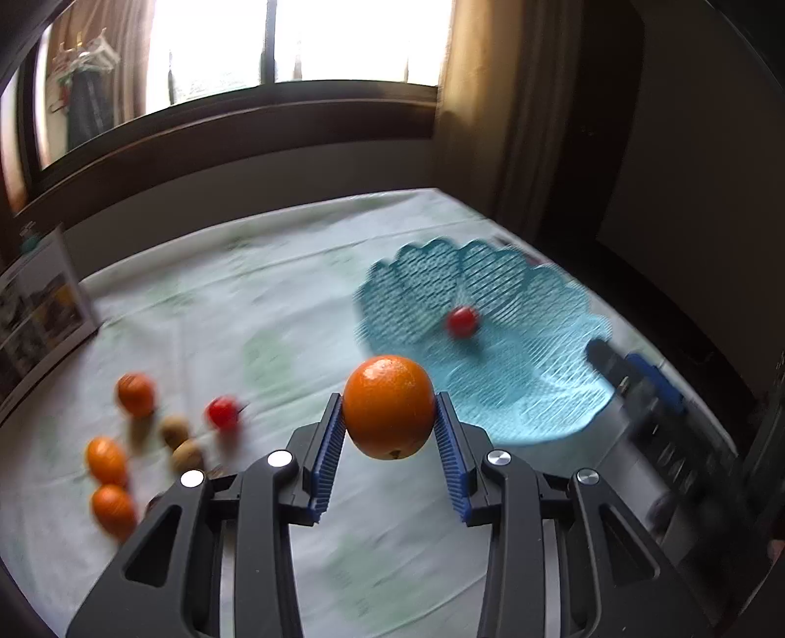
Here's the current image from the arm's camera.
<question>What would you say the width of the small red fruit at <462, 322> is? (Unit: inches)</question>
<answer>around 1.2 in</answer>
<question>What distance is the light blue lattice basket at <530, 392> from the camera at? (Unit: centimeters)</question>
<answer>around 22.7 cm</answer>
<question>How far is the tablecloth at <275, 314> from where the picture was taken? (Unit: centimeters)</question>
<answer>around 27.8 cm</answer>
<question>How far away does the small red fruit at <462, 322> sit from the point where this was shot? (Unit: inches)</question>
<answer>around 10.1 in</answer>
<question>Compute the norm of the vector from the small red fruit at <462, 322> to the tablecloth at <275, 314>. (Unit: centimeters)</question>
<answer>around 17.5 cm</answer>
